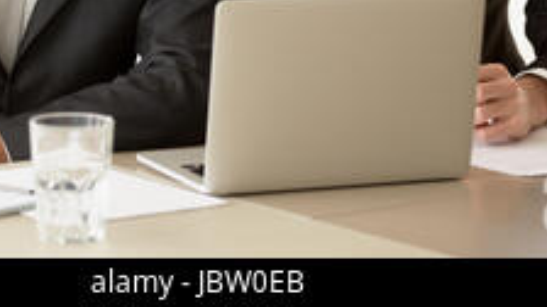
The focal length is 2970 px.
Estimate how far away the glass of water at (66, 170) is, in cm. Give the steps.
Opposite edges: (71, 111), (71, 244)
Actual span ≈ 12.4 cm
Apparent span = 244 - 111 = 133 px
Distance = focal length · actual span / apparent span = 2970 · 12.4 / 133 = 276.9 cm
